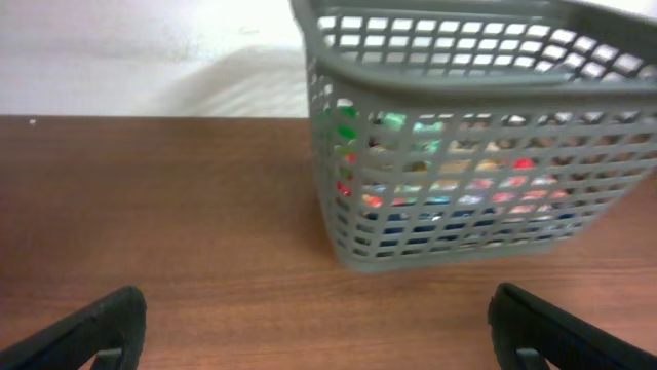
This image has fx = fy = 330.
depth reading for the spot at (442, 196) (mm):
331
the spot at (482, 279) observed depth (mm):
433
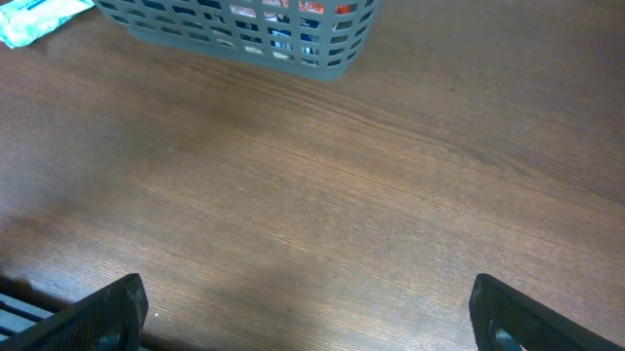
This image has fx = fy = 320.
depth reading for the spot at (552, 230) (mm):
377
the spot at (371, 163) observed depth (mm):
400
